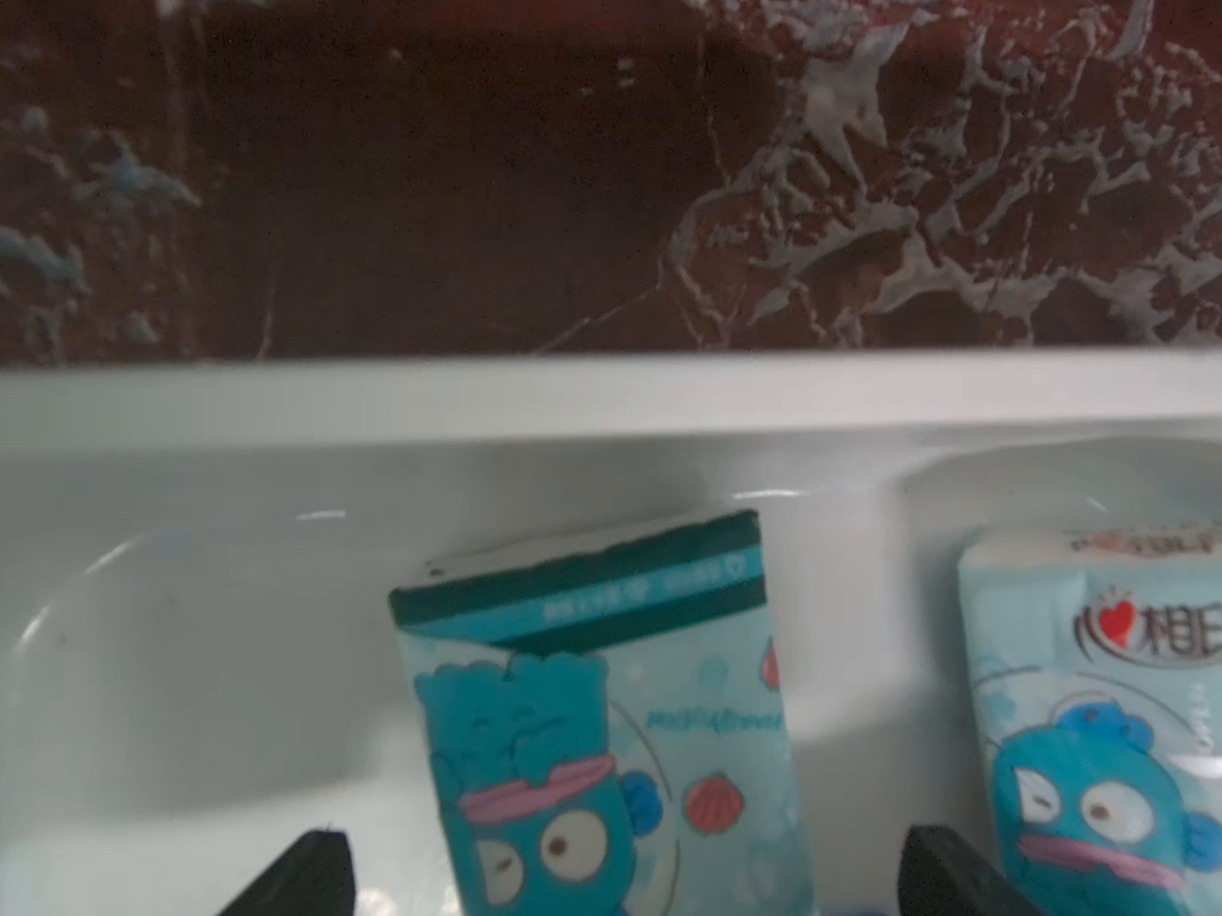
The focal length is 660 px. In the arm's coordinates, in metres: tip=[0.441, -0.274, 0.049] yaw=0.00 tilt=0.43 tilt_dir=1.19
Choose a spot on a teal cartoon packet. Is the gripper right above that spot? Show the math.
Teal cartoon packet: pixel (590, 665)
Spot straight below the gripper: (626, 855)
Error right in the image ≈ -0.005 m
Error up in the image ≈ 0.028 m
Image right, in the arm's axes = (cos(yaw), sin(yaw)) = (cos(0.00), sin(0.00)) = (1.000, 0.000)
Image up, in the arm's axes = (-sin(yaw), cos(yaw)) = (0.000, 1.000)
Move = error right · image right + error up · image up = -0.005 · (1.000, 0.000) + 0.028 · (0.000, 1.000) = (-0.005, 0.028) m
New position = tip + move = (0.441, -0.274) + (-0.005, 0.028) = (0.436, -0.246) m
Length of the move = √((-0.005)² + 0.028²) = 0.028 m
Lined up (within 0.02 m)? 0.028 ≥ 0.02, so no
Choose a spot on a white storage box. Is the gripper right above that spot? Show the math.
White storage box: pixel (45, 665)
Spot straight below the gripper: (626, 855)
Error right in the image ≈ -0.089 m
Error up in the image ≈ 0.024 m
Image right, in the arm's axes = (cos(yaw), sin(yaw)) = (cos(0.00), sin(0.00)) = (1.000, 0.000)
Image up, in the arm's axes = (-sin(yaw), cos(yaw)) = (0.000, 1.000)
Move = error right · image right + error up · image up = -0.089 · (1.000, 0.000) + 0.024 · (0.000, 1.000) = (-0.089, 0.024) m
New position = tip + move = (0.441, -0.274) + (-0.089, 0.024) = (0.352, -0.250) m
Length of the move = √((-0.089)² + 0.024²) = 0.092 m
Lined up (within 0.02 m)? 0.092 ≥ 0.02, so no
